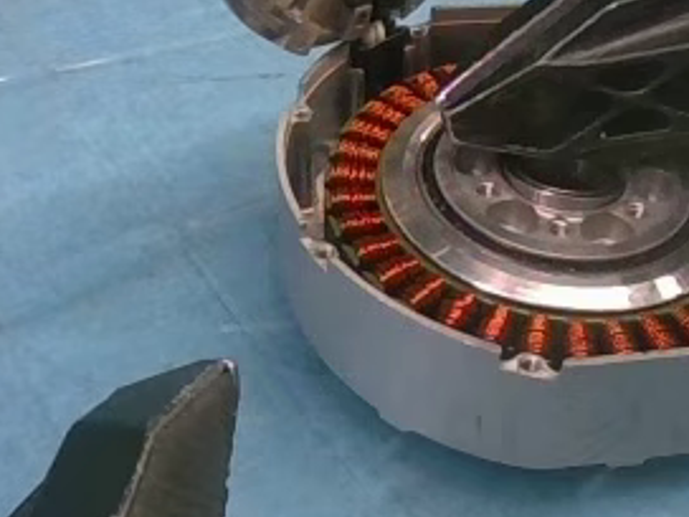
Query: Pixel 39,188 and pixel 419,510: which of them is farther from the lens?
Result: pixel 39,188
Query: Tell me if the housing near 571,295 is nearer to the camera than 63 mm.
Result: No.
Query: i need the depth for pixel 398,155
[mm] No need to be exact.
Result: 155
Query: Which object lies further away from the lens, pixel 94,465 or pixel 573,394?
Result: pixel 573,394
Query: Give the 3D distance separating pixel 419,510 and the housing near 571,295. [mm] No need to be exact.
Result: 36
